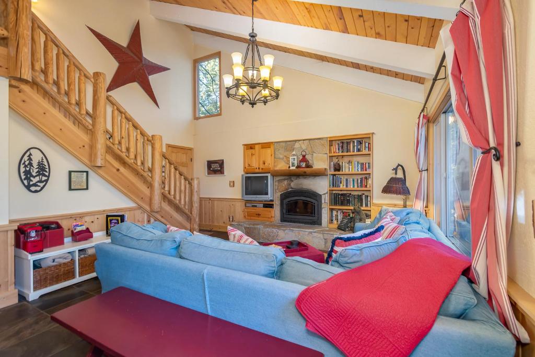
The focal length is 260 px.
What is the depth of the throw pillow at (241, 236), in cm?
215.2
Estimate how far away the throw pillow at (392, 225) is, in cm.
190.8
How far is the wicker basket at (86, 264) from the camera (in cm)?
337.7
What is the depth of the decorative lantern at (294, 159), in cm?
561.3
